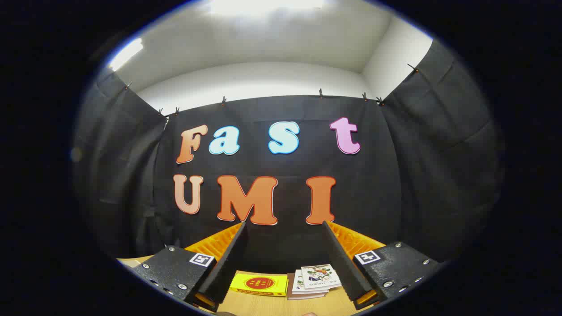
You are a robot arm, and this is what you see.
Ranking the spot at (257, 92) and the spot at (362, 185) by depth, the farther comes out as the spot at (257, 92).
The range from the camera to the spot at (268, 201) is 77 cm.
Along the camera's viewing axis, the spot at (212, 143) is 98 cm out.
